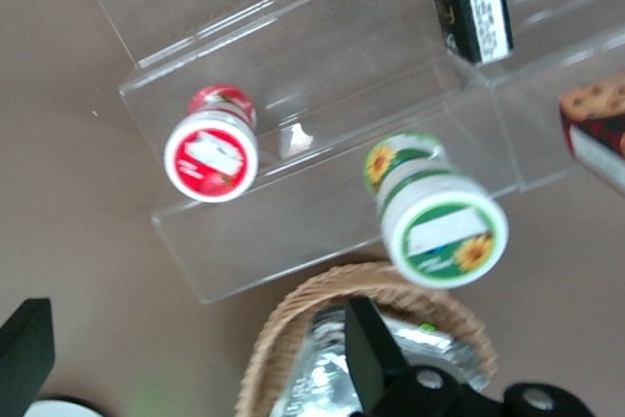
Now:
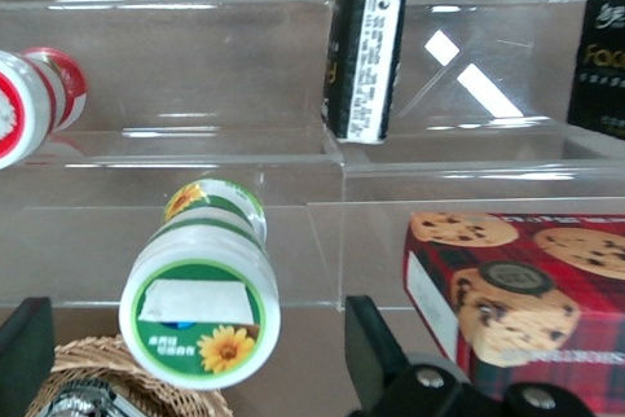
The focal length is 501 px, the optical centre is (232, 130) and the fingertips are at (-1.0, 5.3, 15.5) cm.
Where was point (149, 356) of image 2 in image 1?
[422, 276]
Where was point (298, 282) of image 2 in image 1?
[484, 183]
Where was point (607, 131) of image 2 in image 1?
out of view
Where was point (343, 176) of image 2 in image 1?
[491, 92]
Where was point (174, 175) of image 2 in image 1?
[361, 144]
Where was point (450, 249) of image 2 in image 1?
[608, 120]
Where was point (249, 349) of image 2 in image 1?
[490, 246]
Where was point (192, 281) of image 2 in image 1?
[436, 220]
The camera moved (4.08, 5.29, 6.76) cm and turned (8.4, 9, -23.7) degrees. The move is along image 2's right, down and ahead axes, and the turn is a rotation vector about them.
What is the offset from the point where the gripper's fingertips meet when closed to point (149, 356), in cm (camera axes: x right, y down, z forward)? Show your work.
Same point in image 1: (422, 276)
Lens distortion: small
Without the rotation = (422, 276) rotated by (-8.4, -9, 23.7) degrees = (257, 402)
Shift in x = 257 - 149 = 108 px
Pixels from centre = 257 - 232 = 25 px
Depth = (focal length · move right - pixels from centre · move ahead) / shift = (501 · 4.08 - 25 · 6.76) / 108 = (2044.08 - 169) / 108 = 1875.08 / 108 = 17.4 cm
Right of the camera = (x - centre x) · depth / focal length = (149 - 232) · 17.4 / 501 = -2.9 cm
Down from the camera = (y - centre y) · depth / focal length = (356 - 130) · 17.4 / 501 = 7.8 cm
From the fingertips = (right, down, depth) - fingertips = (-2.9, 7.8, 17.4) - (-1.0, 5.3, 15.5) = (-1.9, 2.5, 1.9) cm
Is that point where the fingertips would close? no
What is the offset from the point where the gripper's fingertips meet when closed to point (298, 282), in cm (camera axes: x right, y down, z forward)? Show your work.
Same point in image 1: (484, 183)
Lens distortion: small
Without the rotation = (484, 183) rotated by (-8.4, -9, 23.7) degrees = (346, 332)
Shift in y = 332 - 282 = 50 px
Pixels from centre = 332 - 130 = 202 px
Depth = (focal length · move down - pixels from centre · move ahead) / shift = (501 · 5.29 - 202 · 6.76) / 50 = (2650.29 - 1365.52) / 50 = 1284.77 / 50 = 25.7 cm
Right of the camera = (x - centre x) · depth / focal length = (298 - 232) · 25.7 / 501 = 3.4 cm
Down from the camera = (y - centre y) · depth / focal length = (282 - 130) · 25.7 / 501 = 7.8 cm
From the fingertips = (right, down, depth) - fingertips = (3.4, 7.8, 25.7) - (-1.0, 5.3, 15.5) = (4.4, 2.5, 10.2) cm
Is that point where the fingertips would close? no
